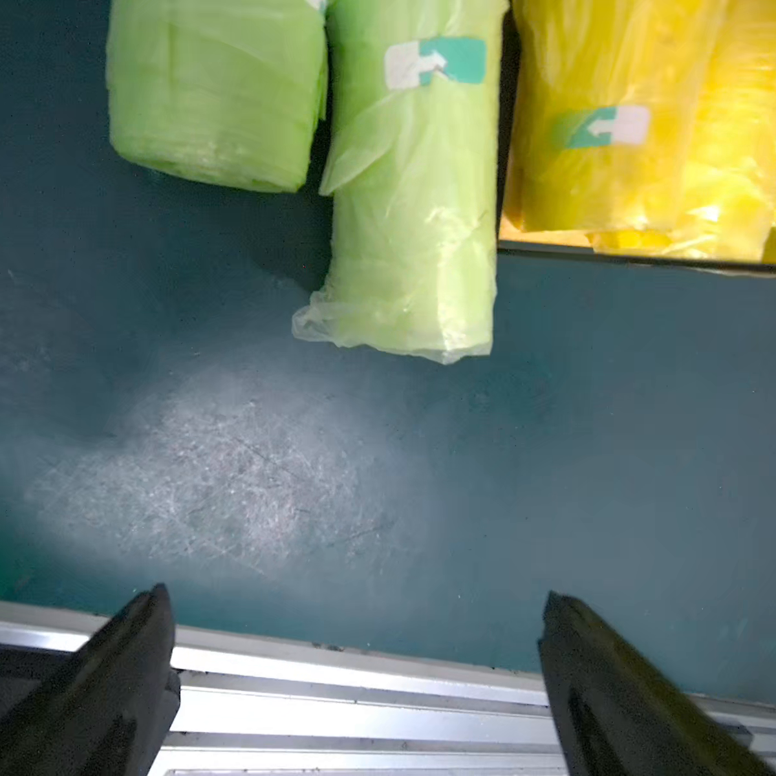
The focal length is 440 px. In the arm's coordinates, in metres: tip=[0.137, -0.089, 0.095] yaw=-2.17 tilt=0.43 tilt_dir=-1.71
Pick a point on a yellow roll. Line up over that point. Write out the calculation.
Yellow roll: pixel (613, 57)
Where the gripper would land: (273, 445)
Gap right in the picture ≈ 0.090 m
Gap up in the picture ≈ 0.121 m
Picture right, in the arm's axes = (cos(yaw), sin(yaw)) = (cos(-2.17), sin(-2.17)) = (-0.564, -0.826)
Picture up, in the arm's axes = (-sin(yaw), cos(yaw)) = (0.826, -0.564)
Move = gap right × picture right + gap up × picture up = 0.090 × (-0.564, -0.826) + 0.121 × (0.826, -0.564) = (0.049, -0.143) m
Target = tip + move = (0.137, -0.089) + (0.049, -0.143) = (0.186, -0.232) m
Distance to move = √(0.049² + (-0.143)²) = 0.151 m
Already lined up (within 0.02 m)? 0.151 ≥ 0.02, so no
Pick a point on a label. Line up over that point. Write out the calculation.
Label: pixel (453, 57)
Where the gripper would land: (273, 445)
Gap right in the picture ≈ 0.041 m
Gap up in the picture ≈ 0.117 m
Picture right, in the arm's axes = (cos(yaw), sin(yaw)) = (cos(-2.17), sin(-2.17)) = (-0.564, -0.826)
Picture up, in the arm's axes = (-sin(yaw), cos(yaw)) = (0.826, -0.564)
Move = gap right × picture right + gap up × picture up = 0.041 × (-0.564, -0.826) + 0.117 × (0.826, -0.564) = (0.074, -0.100) m
Target = tip + move = (0.137, -0.089) + (0.074, -0.100) = (0.211, -0.189) m
Distance to move = √(0.074² + (-0.100)²) = 0.124 m
Already lined up (within 0.02 m)? 0.124 ≥ 0.02, so no
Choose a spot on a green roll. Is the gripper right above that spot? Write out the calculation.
Green roll: pixel (406, 297)
Where the gripper would land: (273, 445)
Gap right in the picture ≈ 0.032 m
Gap up in the picture ≈ 0.059 m
Picture right, in the arm's axes = (cos(yaw), sin(yaw)) = (cos(-2.17), sin(-2.17)) = (-0.564, -0.826)
Picture up, in the arm's axes = (-sin(yaw), cos(yaw)) = (0.826, -0.564)
Move = gap right × picture right + gap up × picture up = 0.032 × (-0.564, -0.826) + 0.059 × (0.826, -0.564) = (0.031, -0.060) m
Target = tip + move = (0.137, -0.089) + (0.031, -0.060) = (0.168, -0.149) m
Distance to move = √(0.031² + (-0.060)²) = 0.068 m
Lined up (within 0.02 m)? 0.068 ≥ 0.02, so no
